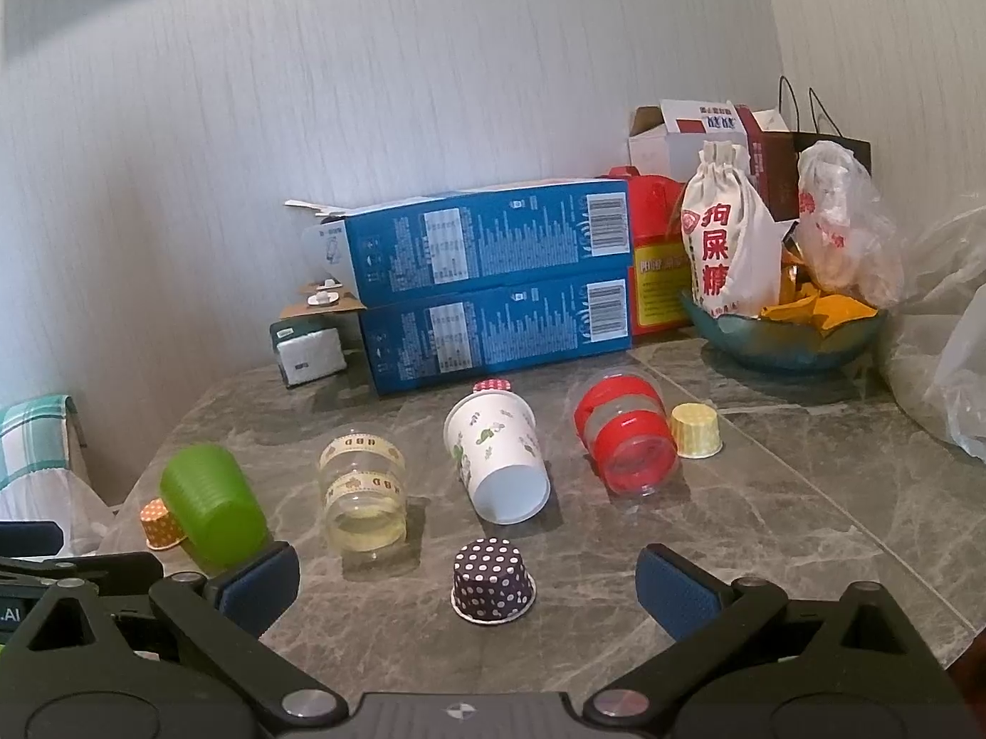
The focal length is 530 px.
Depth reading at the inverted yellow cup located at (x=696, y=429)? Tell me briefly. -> Approximately 15.1 in.
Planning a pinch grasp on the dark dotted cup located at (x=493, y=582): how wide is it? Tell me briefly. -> About 1.9 in across.
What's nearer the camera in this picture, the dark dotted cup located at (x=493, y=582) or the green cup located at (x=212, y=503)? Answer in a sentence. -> I'd say the dark dotted cup.
